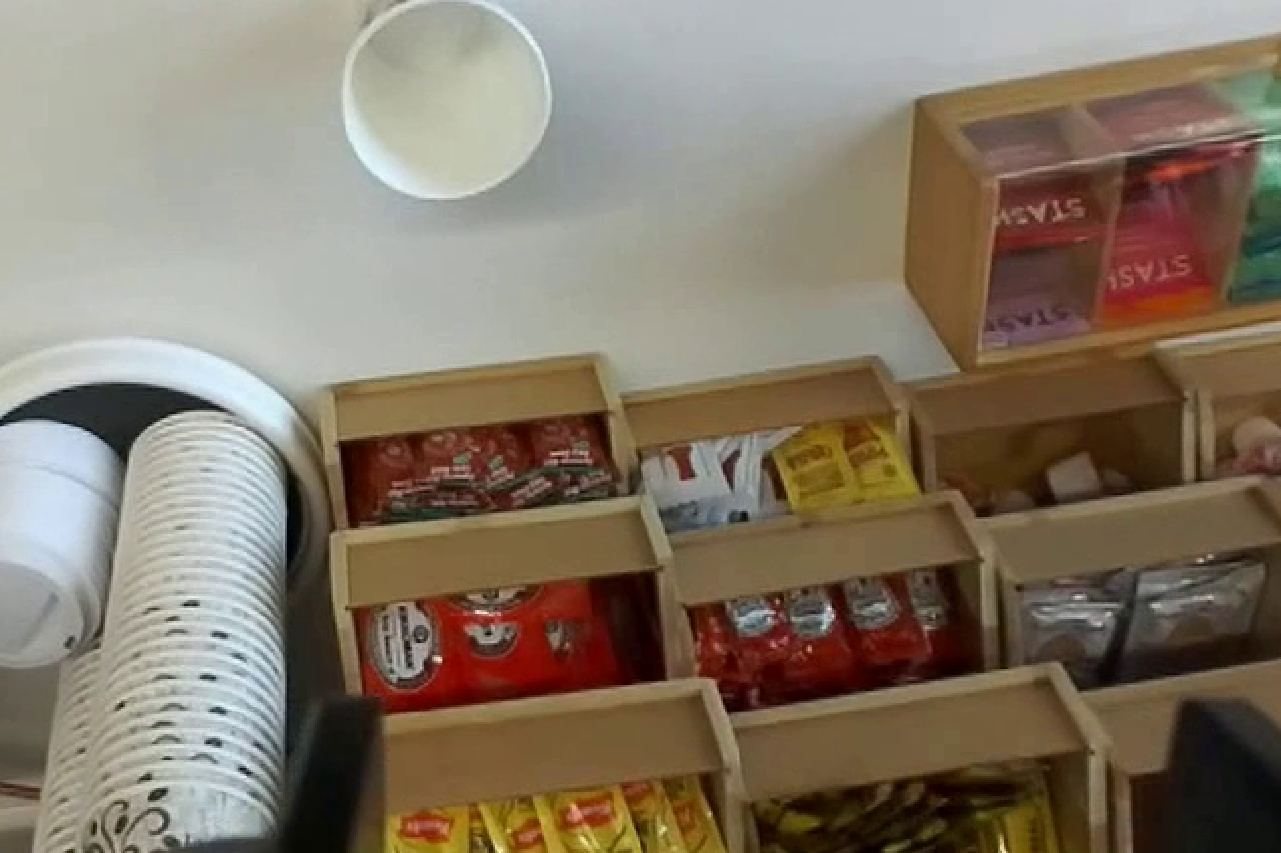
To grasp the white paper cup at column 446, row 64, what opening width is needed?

Approximately 83 mm.

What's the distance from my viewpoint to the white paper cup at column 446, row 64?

Approximately 597 mm.

